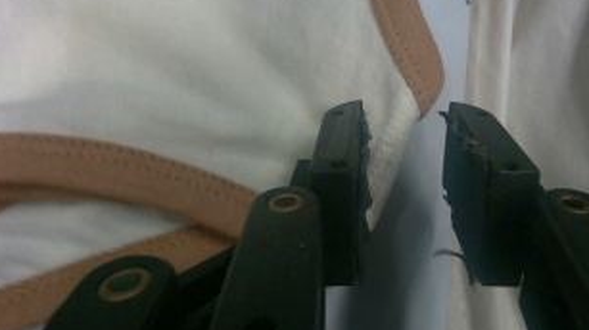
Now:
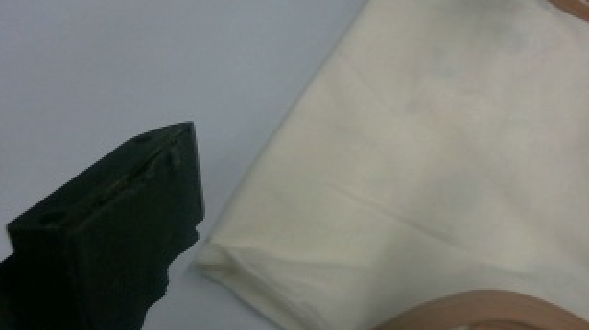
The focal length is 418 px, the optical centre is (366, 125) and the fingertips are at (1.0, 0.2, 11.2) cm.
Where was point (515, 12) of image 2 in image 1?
out of view
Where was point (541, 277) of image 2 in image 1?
[61, 99]
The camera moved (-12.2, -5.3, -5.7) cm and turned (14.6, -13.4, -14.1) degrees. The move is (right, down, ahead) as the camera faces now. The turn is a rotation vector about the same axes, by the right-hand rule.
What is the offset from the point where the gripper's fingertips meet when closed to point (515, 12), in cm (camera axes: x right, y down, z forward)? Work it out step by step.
In image 1: out of view, so can't triangulate
Estimated depth ≈ 26.8 cm
Right of the camera = (x − centre x) × depth / focal length = (515 − 366) × 26.8 / 418 = 9.6 cm
Down from the camera = (y − centre y) × depth / focal length = (12 − 125) × 26.8 / 418 = -7.2 cm
From the fingertips = (right, down, depth) − fingertips = (9.6, -7.2, 26.8) − (1.0, 0.2, 11.2) = (8.6, -7.4, 15.6) cm
Between the fingers? no
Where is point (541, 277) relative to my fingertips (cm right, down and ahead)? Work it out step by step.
In image 1: (61, 99)
Lens distortion: small
With the camera's turn undone = (61, 99) rotated by (-14.6, 13.4, 14.1) degrees = (192, 149)
Parallax in x = 192 − 541 = -349 px
Pixels from centre = 192 − 366 = -174 px
Depth = (focal length × move right − pixels from centre × move ahead) / parallax = (418 × (-12.2) − (-174) × (-5.7)) / (-349) = (-5099.6 − 991.8) / (-349) = -6091.4 / (-349) = 17.5 cm
Right of the camera = (x − centre x) × depth / focal length = (541 − 366) × 17.5 / 418 = 7.3 cm
Down from the camera = (y − centre y) × depth / focal length = (277 − 125) × 17.5 / 418 = 6.4 cm
From the fingertips = (right, down, depth) − fingertips = (7.3, 6.4, 17.5) − (1.0, 0.2, 11.2) = (6.3, 6.2, 6.3) cm
Between the fingers? no
